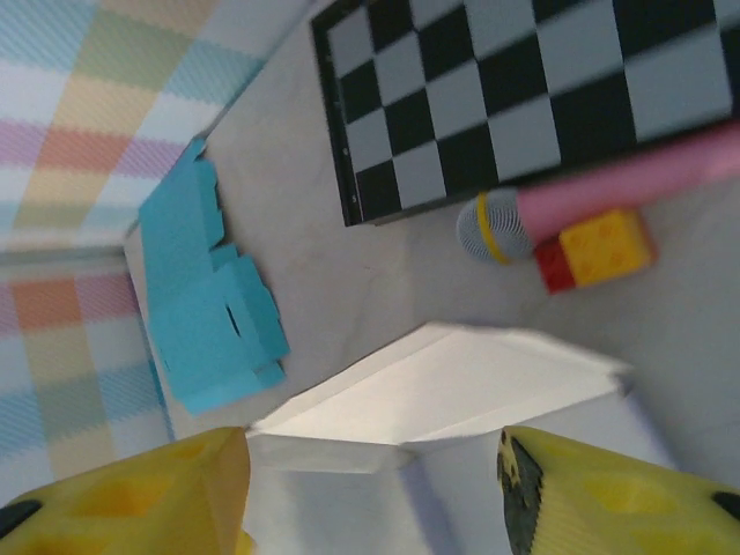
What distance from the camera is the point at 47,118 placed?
474mm

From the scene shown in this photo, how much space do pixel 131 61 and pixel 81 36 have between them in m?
0.049

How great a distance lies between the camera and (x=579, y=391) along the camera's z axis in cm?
31.1

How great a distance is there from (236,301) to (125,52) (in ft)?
0.897

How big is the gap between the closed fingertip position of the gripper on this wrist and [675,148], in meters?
0.244

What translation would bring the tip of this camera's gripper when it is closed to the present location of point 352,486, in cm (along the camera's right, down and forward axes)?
(-1.5, 18.1, 38.0)

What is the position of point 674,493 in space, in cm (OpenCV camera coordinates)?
(4.4, 3.0, 6.4)

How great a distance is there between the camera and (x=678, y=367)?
27.1 cm

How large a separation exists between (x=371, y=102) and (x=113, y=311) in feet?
2.199

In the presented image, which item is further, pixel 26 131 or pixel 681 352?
pixel 26 131

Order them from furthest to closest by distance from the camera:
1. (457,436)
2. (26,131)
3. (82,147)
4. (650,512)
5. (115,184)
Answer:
(115,184)
(82,147)
(26,131)
(457,436)
(650,512)

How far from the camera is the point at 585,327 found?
0.304m

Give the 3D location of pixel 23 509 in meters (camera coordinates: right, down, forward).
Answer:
(-0.047, 0.032, 0.062)

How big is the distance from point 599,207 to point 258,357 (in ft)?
1.292

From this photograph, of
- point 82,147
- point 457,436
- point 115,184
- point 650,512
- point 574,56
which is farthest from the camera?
point 115,184

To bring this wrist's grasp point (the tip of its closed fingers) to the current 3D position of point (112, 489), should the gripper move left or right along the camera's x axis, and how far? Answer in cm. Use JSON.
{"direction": "left", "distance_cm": 4.1}

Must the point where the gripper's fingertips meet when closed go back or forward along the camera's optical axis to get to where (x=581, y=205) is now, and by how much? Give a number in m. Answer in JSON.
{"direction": "forward", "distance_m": 0.173}

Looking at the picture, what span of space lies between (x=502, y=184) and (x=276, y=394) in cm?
37.4

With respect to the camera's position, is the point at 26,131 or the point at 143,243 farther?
the point at 143,243

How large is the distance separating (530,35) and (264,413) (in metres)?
0.486

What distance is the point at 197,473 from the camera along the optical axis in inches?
2.81

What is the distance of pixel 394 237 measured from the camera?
0.401 meters

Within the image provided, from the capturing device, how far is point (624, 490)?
0.232 feet

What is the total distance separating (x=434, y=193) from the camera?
0.323 m

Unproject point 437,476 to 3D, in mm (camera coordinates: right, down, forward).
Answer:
(64, 174, 399)

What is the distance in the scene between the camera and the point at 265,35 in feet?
1.519

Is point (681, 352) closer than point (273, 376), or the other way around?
point (681, 352)
